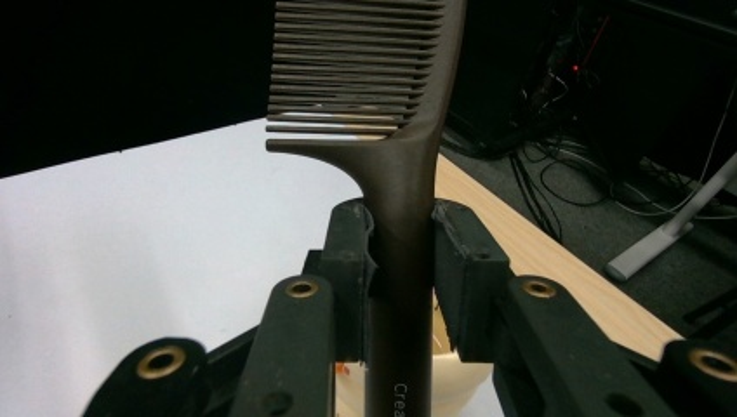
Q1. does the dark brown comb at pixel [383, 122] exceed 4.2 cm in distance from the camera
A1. yes

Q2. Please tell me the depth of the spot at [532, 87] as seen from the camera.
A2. Roughly 158.1 cm.

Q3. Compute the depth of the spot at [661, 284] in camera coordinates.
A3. It's about 120.5 cm away.

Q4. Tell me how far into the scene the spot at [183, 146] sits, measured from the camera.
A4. Around 41.5 cm.

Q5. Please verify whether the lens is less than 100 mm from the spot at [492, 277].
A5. yes

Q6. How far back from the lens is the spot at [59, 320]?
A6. The spot at [59, 320] sits about 26.0 cm away.

